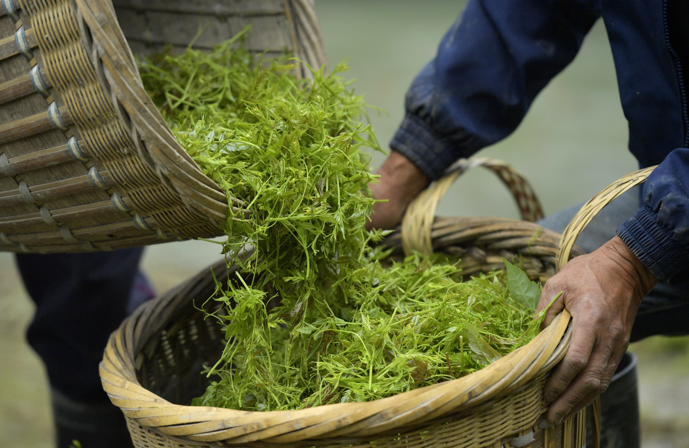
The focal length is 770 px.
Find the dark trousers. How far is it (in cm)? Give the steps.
Position in the image: (77, 312)
Opposite edges: (67, 396), (85, 253)
Span in pixels = sqrt((85 - 67)^2 + (396 - 253)^2) = 144 px
Real span: about 19.1 cm
Depth = focal length * real span / span in pixels = 770 * 19.1 / 144 = 102.1 cm
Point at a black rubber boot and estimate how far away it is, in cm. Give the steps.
Position in the image: (620, 409)
Opposite edges: (614, 447), (629, 352)
Span in pixels = sqrt((629 - 614)^2 + (447 - 352)^2) = 96 px
Real span: about 10.4 cm
Depth = focal length * real span / span in pixels = 770 * 10.4 / 96 = 83.4 cm
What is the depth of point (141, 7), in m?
0.909
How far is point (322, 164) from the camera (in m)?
0.670
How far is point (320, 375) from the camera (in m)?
0.665
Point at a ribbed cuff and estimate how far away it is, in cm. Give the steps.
Position in the image: (429, 147)
Opposite edges: (394, 135), (468, 156)
Span in pixels = sqrt((468 - 394)^2 + (156 - 135)^2) = 77 px
Real span: about 9.2 cm
Depth = focal length * real span / span in pixels = 770 * 9.2 / 77 = 92.0 cm
